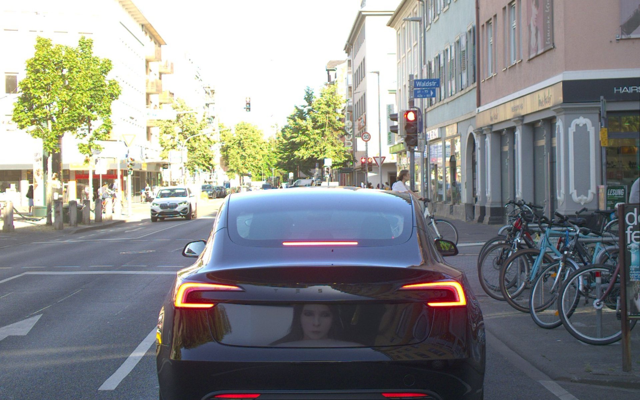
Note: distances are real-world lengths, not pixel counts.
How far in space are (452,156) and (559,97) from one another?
2052 centimetres

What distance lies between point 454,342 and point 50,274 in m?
14.2

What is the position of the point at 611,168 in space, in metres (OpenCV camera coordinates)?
(6.99, -0.66, 27.20)

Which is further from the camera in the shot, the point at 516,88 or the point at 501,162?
the point at 501,162

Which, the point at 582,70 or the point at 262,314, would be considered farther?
the point at 582,70

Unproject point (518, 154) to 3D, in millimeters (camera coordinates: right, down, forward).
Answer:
(6161, -1250, 35020)

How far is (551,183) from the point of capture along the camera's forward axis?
32382mm

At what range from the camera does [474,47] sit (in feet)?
139

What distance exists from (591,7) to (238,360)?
2307 cm

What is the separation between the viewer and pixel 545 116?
3086 centimetres

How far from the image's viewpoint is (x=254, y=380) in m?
5.78

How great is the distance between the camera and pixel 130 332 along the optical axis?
11478 mm

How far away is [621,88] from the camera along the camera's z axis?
88.2 ft

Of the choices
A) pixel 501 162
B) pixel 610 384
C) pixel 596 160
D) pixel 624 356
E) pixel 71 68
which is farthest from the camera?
pixel 71 68

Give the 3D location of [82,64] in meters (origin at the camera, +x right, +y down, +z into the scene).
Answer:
(-9.17, -5.08, 44.51)

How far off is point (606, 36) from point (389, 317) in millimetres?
22652

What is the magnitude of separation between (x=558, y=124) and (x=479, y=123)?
472 inches

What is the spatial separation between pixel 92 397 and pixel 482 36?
35.6 metres

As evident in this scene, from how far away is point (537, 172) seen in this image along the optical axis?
32.4 m

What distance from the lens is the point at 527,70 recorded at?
33109 mm

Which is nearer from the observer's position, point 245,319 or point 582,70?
point 245,319

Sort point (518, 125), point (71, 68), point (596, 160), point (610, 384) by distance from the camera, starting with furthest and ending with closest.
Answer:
1. point (71, 68)
2. point (518, 125)
3. point (596, 160)
4. point (610, 384)

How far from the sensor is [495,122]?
38.2 m
